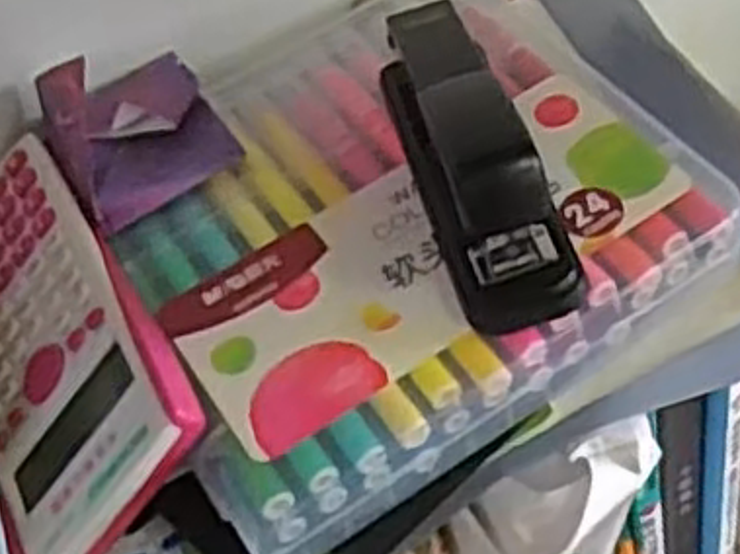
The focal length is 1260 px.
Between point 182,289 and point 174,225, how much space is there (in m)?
0.031

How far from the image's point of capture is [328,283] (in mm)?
403

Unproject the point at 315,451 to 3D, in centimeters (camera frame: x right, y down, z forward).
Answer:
(-1.6, 5.2, 37.8)

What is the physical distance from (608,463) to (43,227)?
0.207 meters

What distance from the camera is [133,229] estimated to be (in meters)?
0.445

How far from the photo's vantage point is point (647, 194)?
399 millimetres

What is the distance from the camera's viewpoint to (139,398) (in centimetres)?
38.2

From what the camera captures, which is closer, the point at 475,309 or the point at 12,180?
the point at 475,309

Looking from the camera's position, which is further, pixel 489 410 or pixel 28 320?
pixel 28 320

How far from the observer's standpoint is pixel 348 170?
442 millimetres

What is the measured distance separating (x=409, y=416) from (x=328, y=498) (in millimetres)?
35

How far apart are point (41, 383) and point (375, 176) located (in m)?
0.129

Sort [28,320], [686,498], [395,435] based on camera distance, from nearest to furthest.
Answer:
[395,435] → [28,320] → [686,498]

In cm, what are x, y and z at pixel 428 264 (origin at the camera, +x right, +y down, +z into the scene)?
(1.9, -0.4, 40.0)

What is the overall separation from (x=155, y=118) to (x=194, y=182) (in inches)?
1.04

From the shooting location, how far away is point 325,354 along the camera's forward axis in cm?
38.6

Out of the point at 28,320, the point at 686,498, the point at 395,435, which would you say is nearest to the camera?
the point at 395,435

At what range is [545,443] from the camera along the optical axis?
1.314 feet

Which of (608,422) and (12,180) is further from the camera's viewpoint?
(12,180)

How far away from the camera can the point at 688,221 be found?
39.9 centimetres

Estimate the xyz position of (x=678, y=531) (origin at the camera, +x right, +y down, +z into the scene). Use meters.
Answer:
(0.136, 0.113, 0.550)

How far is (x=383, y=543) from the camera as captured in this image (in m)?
0.389

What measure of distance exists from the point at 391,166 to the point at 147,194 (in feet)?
0.283
